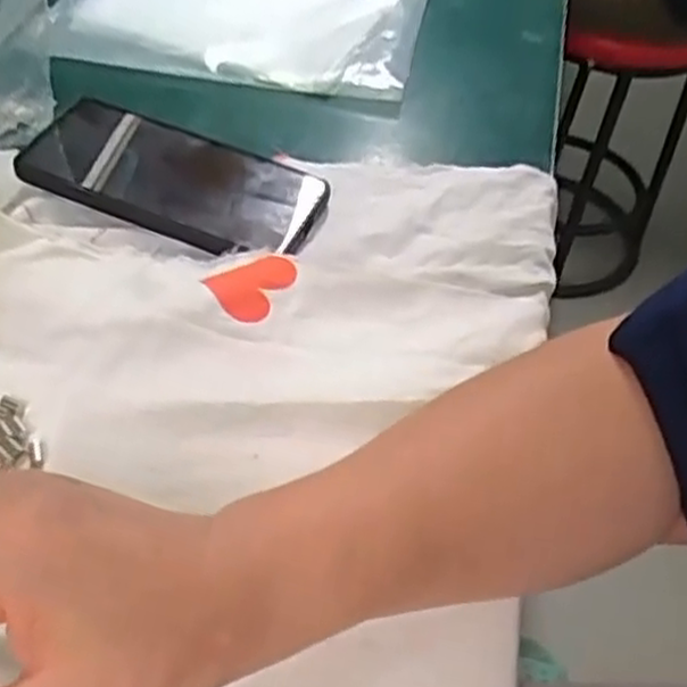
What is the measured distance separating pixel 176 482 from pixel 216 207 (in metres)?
0.171

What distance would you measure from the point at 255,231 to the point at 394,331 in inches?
3.71

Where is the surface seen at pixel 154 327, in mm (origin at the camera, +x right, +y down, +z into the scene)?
(-90, -7, 392)

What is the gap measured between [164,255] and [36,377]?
0.335 feet

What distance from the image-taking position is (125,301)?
0.401 metres

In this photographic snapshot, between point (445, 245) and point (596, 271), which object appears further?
point (596, 271)

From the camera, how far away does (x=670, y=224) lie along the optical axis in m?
1.665

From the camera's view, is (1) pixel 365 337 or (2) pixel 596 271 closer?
(1) pixel 365 337

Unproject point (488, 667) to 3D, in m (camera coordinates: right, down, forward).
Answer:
(0.052, 0.114, 0.283)

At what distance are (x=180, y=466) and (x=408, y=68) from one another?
0.349 m

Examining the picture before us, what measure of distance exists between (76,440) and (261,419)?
80mm

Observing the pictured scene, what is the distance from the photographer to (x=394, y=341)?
1.327 ft

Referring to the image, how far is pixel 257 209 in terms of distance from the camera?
45.7 cm

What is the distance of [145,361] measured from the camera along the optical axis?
378 mm

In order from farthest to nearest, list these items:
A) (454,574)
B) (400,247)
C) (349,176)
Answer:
(349,176)
(400,247)
(454,574)

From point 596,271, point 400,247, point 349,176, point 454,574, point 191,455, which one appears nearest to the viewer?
point 454,574

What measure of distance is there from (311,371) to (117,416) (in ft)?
0.297

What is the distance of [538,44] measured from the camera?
2.135 feet

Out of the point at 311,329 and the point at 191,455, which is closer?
the point at 191,455

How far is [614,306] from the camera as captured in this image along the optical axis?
5.480 feet

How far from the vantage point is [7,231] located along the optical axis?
0.431m

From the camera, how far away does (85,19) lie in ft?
2.018

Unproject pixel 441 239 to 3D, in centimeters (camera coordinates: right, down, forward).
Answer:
(5.2, -5.5, 46.7)
